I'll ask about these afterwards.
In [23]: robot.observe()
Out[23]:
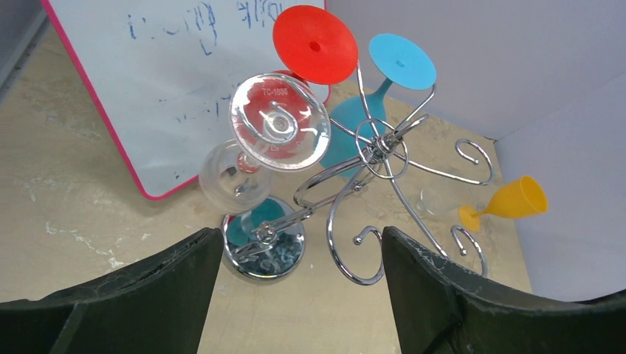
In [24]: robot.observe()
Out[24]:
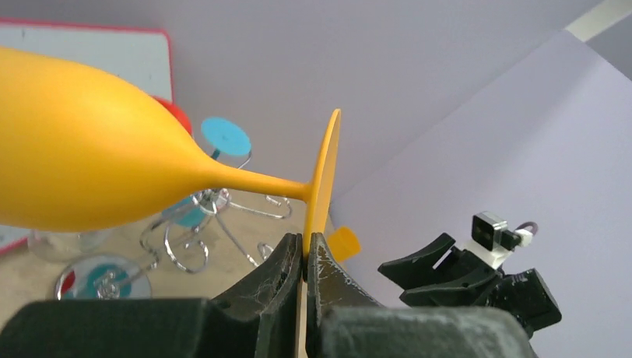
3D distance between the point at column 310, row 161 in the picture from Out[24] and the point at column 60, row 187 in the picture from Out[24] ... 0.977 meters
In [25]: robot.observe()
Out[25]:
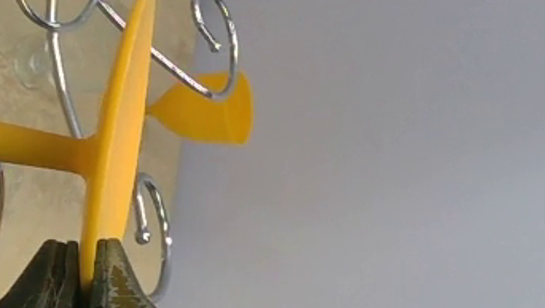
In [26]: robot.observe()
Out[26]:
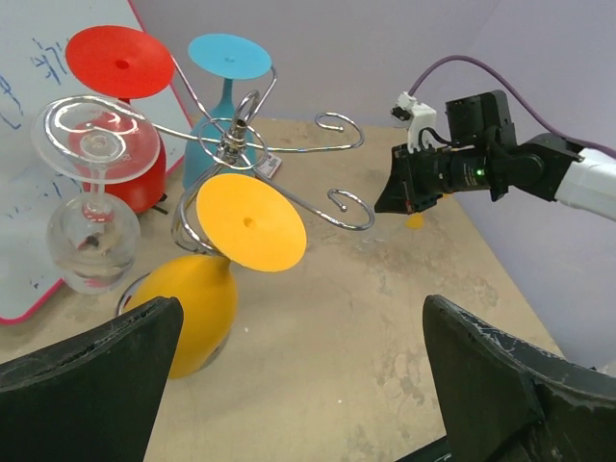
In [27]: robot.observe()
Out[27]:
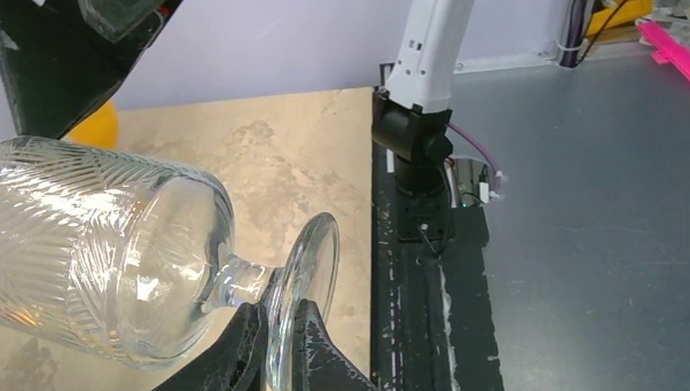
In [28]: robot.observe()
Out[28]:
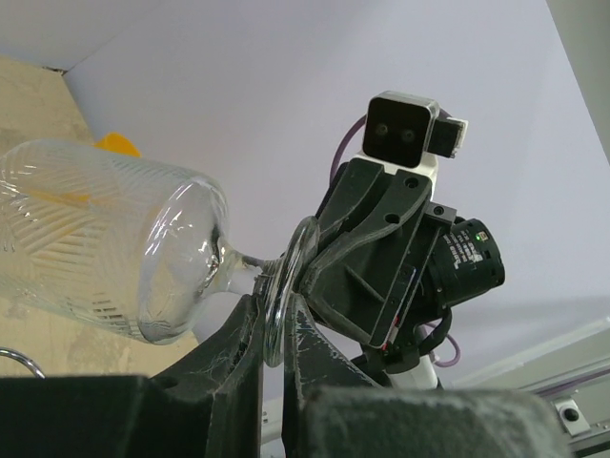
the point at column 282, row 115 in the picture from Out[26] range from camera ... 0.939 meters
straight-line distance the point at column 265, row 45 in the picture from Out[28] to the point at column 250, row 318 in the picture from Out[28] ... 0.819 meters
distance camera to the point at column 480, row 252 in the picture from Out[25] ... 0.883 meters
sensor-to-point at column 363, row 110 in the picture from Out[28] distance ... 0.806 meters
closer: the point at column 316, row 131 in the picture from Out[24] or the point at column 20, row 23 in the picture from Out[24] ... The point at column 20, row 23 in the picture from Out[24]
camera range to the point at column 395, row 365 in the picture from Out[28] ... 0.356 meters
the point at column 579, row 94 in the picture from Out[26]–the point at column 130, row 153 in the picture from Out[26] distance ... 0.859 meters
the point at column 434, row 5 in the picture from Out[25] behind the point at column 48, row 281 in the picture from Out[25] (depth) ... 0.895 meters
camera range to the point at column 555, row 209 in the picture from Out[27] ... 0.636 meters
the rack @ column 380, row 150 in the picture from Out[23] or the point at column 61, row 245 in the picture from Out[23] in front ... The rack @ column 380, row 150 in the picture from Out[23]
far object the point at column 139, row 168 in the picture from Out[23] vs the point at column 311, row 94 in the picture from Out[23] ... The point at column 139, row 168 in the picture from Out[23]
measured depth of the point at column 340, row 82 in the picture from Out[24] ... 0.886 meters
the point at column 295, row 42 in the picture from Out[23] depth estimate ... 0.253 meters
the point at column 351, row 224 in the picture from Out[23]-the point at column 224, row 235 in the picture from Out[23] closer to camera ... The point at column 224, row 235 in the picture from Out[23]
